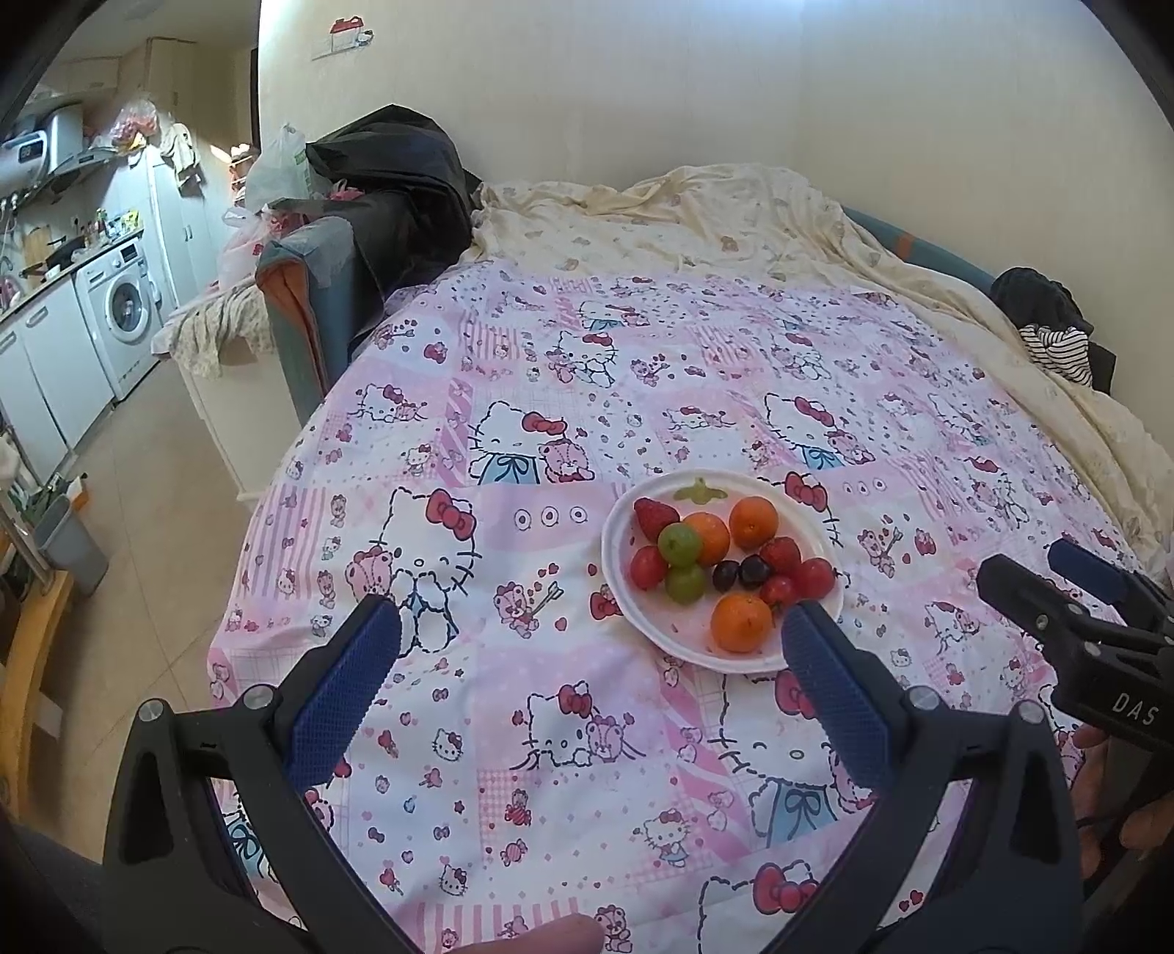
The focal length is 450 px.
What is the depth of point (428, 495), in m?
0.341
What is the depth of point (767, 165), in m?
1.407
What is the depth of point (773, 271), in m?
1.036
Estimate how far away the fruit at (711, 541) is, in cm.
35.5
